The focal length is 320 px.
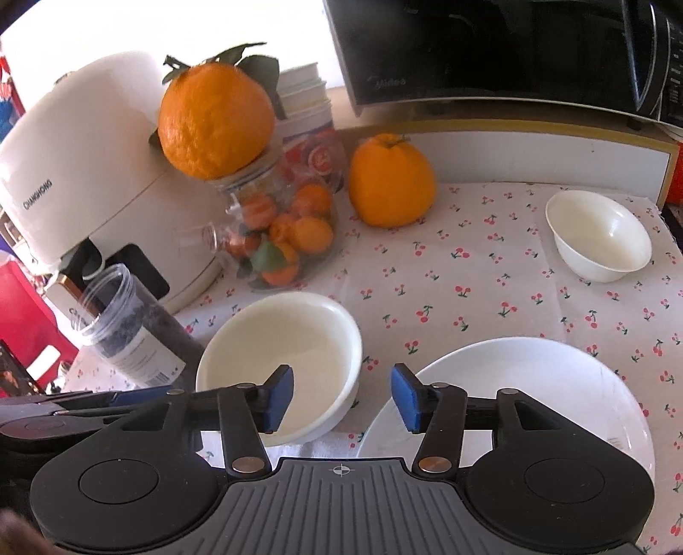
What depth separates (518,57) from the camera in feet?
0.69

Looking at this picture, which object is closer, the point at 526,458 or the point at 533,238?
the point at 526,458

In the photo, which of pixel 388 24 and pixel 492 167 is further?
pixel 492 167

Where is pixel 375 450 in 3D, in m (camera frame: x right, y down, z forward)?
(0.018, 0.084, 0.158)

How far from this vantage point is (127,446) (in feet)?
0.17

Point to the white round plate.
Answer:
[534, 384]

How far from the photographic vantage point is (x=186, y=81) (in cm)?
17.3

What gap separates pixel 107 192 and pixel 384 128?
318 mm

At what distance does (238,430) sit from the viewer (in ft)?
0.22

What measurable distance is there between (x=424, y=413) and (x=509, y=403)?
0.03m

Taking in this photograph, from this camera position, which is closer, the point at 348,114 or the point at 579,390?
the point at 579,390

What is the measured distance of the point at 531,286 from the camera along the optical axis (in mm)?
241

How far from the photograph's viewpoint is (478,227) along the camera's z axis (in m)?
0.30

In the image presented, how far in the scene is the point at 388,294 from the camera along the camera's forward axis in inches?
10.89

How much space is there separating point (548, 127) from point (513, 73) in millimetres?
100

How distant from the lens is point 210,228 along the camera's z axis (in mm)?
268

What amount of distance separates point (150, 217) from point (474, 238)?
315 mm

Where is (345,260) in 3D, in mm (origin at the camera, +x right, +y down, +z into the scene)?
(2, -34, 312)
